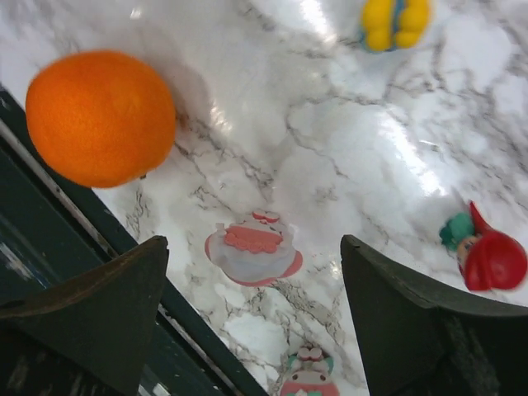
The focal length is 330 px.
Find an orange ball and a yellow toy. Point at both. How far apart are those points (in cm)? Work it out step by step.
Orange ball: at (101, 111), depth: about 15.0 cm
Yellow toy: at (393, 24), depth: about 14.1 cm
Gap across the image: about 13.7 cm
Depth gap = 15.0 - 14.1 = 0.9 cm
Distance = sqrt(gap across the image^2 + depth gap^2) = sqrt(13.7^2 + 0.9^2) = 13.7 cm
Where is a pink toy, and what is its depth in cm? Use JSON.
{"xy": [310, 367], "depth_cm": 24.1}
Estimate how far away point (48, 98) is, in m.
0.15
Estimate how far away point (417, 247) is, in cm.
22.2
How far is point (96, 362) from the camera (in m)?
0.09
